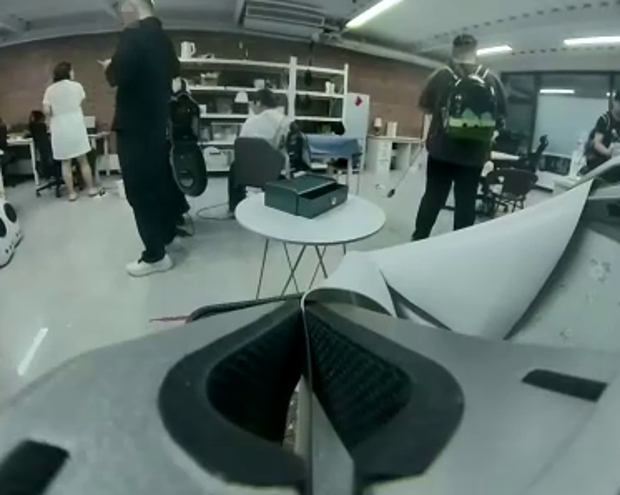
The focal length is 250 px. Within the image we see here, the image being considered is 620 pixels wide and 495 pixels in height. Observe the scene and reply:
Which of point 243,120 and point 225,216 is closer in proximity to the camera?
point 225,216

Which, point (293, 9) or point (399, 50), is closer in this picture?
point (293, 9)

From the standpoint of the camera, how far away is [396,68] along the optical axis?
4303 mm

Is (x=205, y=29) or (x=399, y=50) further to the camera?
(x=399, y=50)

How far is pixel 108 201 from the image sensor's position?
2482mm

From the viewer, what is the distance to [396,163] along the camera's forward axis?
5180 millimetres

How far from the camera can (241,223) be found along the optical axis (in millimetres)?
696

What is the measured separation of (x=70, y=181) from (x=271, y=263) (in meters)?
2.79

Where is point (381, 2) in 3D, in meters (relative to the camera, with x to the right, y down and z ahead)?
(0.916, -2.835, 2.016)

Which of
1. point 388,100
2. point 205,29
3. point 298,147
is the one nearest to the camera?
point 298,147

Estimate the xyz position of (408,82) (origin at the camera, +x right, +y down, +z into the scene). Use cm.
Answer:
(224.1, -352.0, 452.9)

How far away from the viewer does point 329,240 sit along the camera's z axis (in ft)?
2.09

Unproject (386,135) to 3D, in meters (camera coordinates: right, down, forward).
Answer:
(1.685, -2.348, 4.909)

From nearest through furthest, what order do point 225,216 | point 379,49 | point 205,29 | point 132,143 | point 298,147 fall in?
point 132,143
point 298,147
point 225,216
point 205,29
point 379,49

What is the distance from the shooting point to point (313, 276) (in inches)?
65.49

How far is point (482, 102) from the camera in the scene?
1160 millimetres

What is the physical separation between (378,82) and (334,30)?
1480mm

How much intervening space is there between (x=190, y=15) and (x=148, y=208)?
3863 mm

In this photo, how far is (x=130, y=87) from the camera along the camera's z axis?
0.93 m

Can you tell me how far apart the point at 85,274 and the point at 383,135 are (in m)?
5.37

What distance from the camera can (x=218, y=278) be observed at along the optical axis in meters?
1.57

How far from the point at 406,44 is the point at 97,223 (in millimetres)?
6128

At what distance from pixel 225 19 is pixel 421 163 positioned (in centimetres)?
476.1
